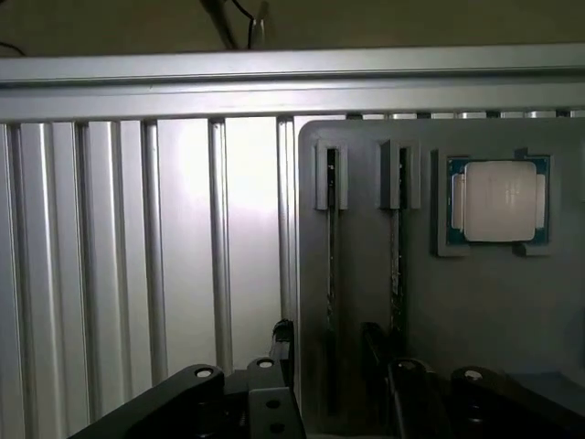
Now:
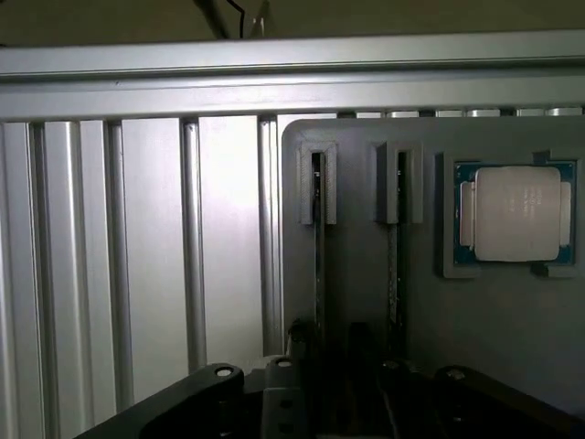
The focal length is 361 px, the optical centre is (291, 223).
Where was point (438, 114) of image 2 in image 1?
[433, 116]
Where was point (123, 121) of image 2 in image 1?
[158, 121]
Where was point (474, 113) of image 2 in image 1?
[464, 115]
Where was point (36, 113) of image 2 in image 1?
[81, 114]
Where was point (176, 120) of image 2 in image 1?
[205, 120]
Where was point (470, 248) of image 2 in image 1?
[460, 230]
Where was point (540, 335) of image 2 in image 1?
[520, 305]
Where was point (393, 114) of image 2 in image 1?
[394, 116]
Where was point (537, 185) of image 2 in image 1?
[516, 176]
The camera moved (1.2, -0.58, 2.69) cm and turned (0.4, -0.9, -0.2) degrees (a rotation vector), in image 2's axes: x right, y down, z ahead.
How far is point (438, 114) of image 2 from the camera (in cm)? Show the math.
Match in image 1: (433, 116)
Lens distortion: small
Corrected for the turn = (433, 116) rotated by (-0.4, 0.9, 0.2) degrees = (440, 119)
Parallax in y = 119 − 114 = 5 px, too small to triangulate
Depth by eye ≈ 17.8 cm
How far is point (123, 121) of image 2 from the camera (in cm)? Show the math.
Match in image 1: (158, 121)
Lens distortion: small
Corrected for the turn = (158, 121) rotated by (-0.4, 0.9, 0.2) degrees = (165, 124)
Parallax in x = 165 − 123 = 42 px
Pixels from centre = 165 − 291 = -126 px
Depth = (focal length × move right − pixels from centre × move ahead) ÷ parallax = (361 × 1.2 − (-126) × 2.69) ÷ 42 = (433.2 − (-338.94)) ÷ 42 = 772.14 ÷ 42 = 18.4 cm
